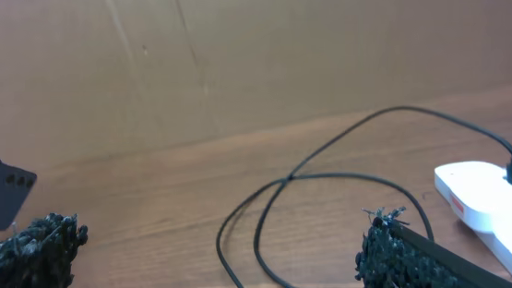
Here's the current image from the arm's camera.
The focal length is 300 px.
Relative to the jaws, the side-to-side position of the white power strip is 233 millimeters right.
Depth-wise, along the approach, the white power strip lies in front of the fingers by 143 millimeters.
